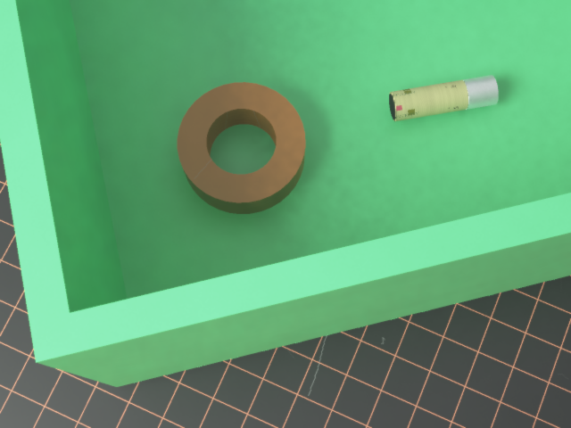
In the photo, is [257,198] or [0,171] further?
[0,171]

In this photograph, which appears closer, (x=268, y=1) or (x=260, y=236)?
(x=260, y=236)

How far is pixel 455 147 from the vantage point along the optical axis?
38.9 centimetres

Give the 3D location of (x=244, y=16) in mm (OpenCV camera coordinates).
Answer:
(-20, -99, 408)

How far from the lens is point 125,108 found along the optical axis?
1.295ft

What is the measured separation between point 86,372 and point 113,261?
0.238 ft

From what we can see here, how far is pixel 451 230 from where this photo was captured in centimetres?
25.7

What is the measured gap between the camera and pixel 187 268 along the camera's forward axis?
0.373 m

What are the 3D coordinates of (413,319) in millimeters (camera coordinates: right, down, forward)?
(59, 48, 371)

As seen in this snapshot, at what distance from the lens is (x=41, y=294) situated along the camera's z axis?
25.2 centimetres

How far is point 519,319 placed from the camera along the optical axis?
1.216 ft

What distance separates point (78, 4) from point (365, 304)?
223mm

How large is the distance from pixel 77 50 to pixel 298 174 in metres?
0.126

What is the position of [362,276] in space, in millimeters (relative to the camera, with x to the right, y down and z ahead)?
(24, 20, 253)

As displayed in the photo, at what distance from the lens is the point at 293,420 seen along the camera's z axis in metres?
0.359

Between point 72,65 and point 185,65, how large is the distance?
0.185 feet

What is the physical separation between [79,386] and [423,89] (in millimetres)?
209

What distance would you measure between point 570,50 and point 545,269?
0.130 metres

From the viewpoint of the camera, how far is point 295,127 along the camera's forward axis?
0.371 meters

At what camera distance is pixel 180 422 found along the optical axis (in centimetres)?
35.9
